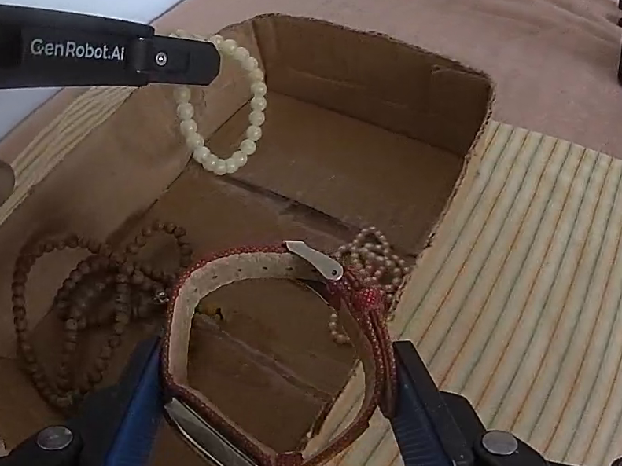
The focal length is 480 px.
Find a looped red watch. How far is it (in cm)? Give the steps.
Position in the image: (203, 423)
Edges: (164, 387), (390, 350)
Size in the image = sqrt((390 - 164)^2 + (387 - 350)^2) = 229 px
Real size ≈ 5.2 cm
Distance from the camera = focal length * real size / size in the image = 480 * 5.2 / 229 = 10.9 cm
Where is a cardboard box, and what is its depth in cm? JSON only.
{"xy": [373, 126], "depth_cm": 29.0}
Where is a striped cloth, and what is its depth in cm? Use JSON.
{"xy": [609, 310], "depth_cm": 19.2}
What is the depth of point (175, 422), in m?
0.10
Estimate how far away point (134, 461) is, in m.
0.08
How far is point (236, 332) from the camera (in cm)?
22.3
